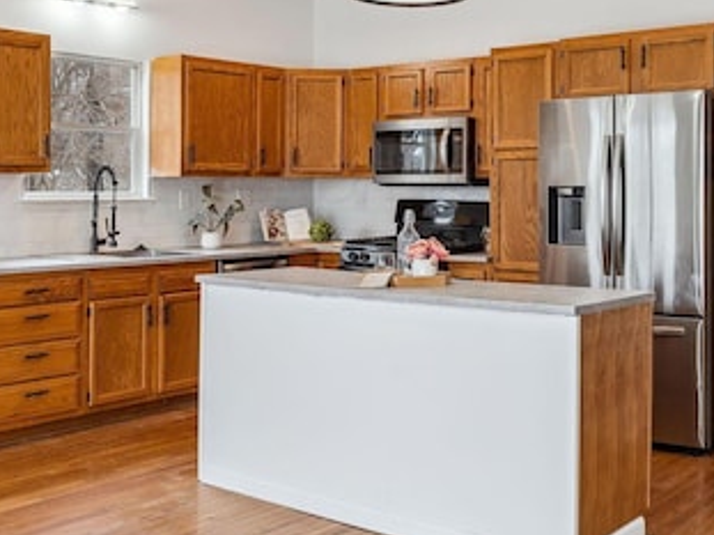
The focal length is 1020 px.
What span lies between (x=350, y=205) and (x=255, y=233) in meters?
0.71

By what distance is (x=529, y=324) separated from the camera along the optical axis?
3.43 m

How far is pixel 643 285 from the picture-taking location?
509 centimetres

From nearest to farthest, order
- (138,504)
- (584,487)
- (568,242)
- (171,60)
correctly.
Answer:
(584,487) → (138,504) → (568,242) → (171,60)

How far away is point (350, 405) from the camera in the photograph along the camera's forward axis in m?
3.98

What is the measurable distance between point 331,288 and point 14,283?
1974 millimetres

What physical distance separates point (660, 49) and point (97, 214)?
3.43 metres

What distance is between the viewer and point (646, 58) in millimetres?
5261

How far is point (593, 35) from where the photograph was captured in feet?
18.8

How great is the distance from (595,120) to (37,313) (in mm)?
3027

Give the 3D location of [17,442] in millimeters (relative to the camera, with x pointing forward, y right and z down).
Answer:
(5329, -1730, 881)

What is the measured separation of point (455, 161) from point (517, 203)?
688 millimetres

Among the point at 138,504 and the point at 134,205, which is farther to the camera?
the point at 134,205

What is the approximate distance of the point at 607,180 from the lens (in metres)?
5.14

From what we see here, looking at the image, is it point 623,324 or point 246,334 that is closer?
point 623,324

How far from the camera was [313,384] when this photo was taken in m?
4.10

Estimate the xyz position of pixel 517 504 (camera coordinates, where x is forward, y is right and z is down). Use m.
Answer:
(3.51, 0.54, 0.79)

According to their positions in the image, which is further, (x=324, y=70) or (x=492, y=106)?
(x=324, y=70)

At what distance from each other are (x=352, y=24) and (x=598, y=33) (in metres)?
2.01

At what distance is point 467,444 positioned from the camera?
11.9ft

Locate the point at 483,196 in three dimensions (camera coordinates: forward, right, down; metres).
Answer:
(6.67, 0.83, -0.47)

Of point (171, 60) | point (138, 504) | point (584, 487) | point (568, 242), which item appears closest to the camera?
point (584, 487)

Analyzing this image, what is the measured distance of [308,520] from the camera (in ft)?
13.3
